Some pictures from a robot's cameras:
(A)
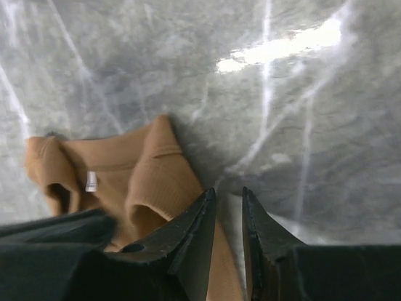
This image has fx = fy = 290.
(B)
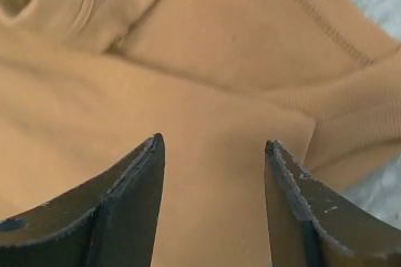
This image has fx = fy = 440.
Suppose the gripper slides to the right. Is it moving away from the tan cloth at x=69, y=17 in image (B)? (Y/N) Y
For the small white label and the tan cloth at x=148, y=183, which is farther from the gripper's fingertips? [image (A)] small white label
